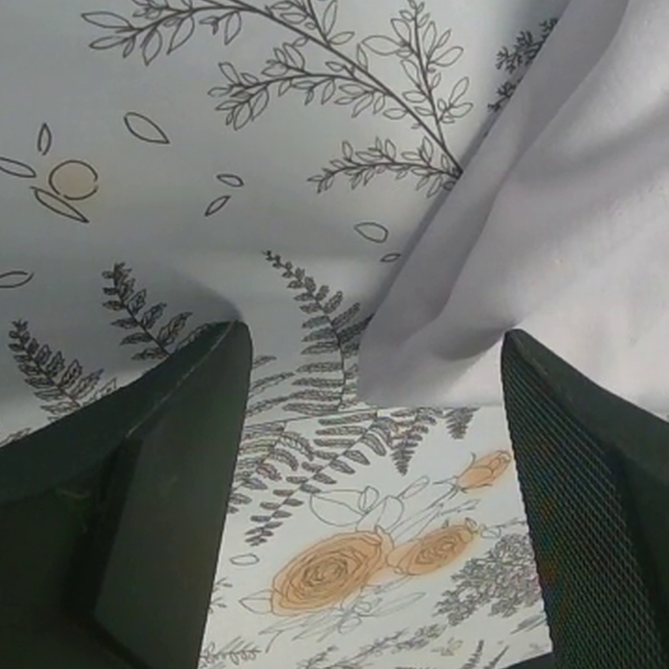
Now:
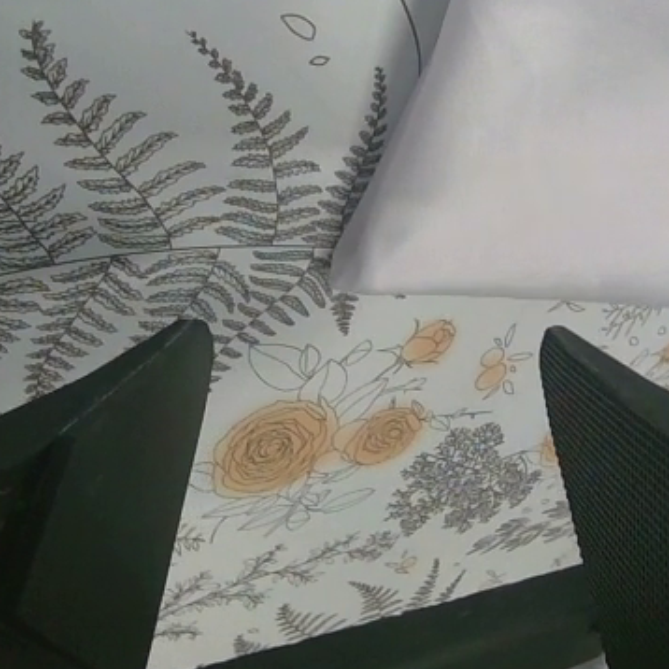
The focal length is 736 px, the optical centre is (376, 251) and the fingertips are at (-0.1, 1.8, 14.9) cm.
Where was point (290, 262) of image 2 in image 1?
[354, 424]
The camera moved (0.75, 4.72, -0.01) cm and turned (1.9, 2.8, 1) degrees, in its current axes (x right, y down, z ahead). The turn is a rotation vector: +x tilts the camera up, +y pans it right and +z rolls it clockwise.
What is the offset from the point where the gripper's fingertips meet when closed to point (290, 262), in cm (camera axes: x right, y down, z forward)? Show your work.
In image 1: (354, 424)
Lens distortion: small
Corrected for the turn = (354, 424) rotated by (-1.9, -2.8, -1) degrees = (321, 451)
Parallax in y = 451 - 262 = 189 px
Pixels from centre = 451 - 251 = 200 px
Depth = (focal length * move down - pixels from centre * move ahead) / parallax = (736 * 4.72 - 200 * (-0.01)) / 189 = (3473.92 - (-2)) / 189 = 3475.92 / 189 = 18.4 cm
Right of the camera = (x - centre x) * depth / focal length = (290 - 376) * 18.4 / 736 = -2.1 cm
Down from the camera = (y - centre y) * depth / focal length = (262 - 251) * 18.4 / 736 = 0.3 cm
From the fingertips = (right, down, depth) - fingertips = (-2.1, 0.3, 18.4) - (-0.1, 1.8, 14.9) = (-2.0, -1.5, 3.5) cm
Would closing now pinch that exact spot? no
